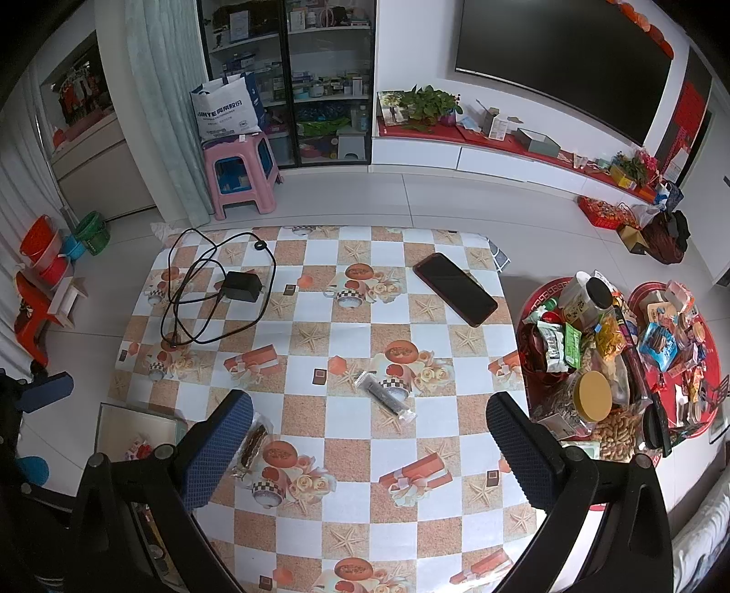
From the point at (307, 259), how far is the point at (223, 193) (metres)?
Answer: About 1.035 metres
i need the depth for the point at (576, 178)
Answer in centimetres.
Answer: About 134.6 centimetres
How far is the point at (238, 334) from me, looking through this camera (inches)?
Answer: About 15.7 inches
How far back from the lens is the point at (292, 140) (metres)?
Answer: About 1.273 metres
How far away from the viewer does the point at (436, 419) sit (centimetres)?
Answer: About 34.5 centimetres
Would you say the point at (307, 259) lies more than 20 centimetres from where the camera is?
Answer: Yes
